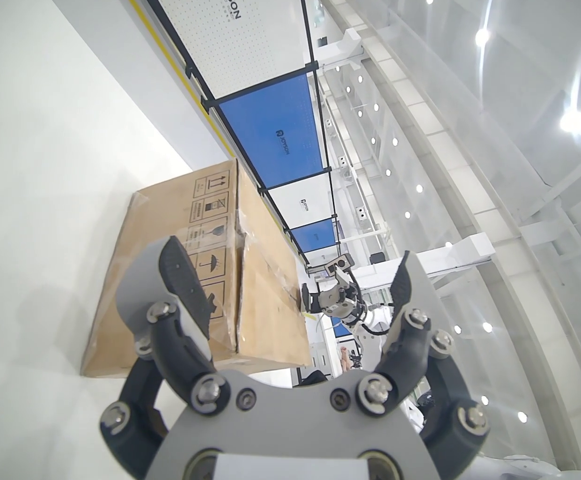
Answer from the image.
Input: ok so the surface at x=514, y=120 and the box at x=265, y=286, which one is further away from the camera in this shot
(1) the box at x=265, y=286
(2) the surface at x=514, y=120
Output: 2
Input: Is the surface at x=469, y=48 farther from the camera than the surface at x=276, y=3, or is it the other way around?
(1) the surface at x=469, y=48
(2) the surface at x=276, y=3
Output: 1
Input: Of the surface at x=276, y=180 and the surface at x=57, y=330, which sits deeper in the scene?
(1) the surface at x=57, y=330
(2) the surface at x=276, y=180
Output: 2
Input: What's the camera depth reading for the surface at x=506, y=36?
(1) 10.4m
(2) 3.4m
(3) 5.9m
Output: 2
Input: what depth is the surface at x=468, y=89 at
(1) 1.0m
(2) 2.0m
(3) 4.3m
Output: 3
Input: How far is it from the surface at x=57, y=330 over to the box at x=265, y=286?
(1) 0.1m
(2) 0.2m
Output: 2
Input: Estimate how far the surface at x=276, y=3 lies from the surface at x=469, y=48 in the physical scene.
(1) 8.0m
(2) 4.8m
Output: 2
